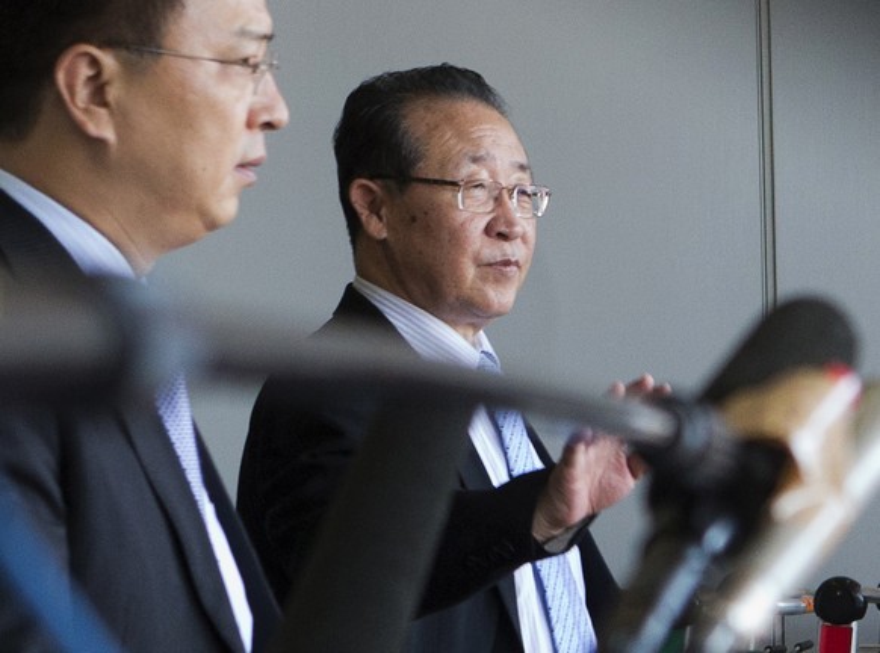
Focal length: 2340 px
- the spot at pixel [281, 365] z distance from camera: 95.2 cm
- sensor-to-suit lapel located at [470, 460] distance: 204.7 cm
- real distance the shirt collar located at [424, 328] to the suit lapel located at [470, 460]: 18.5 cm
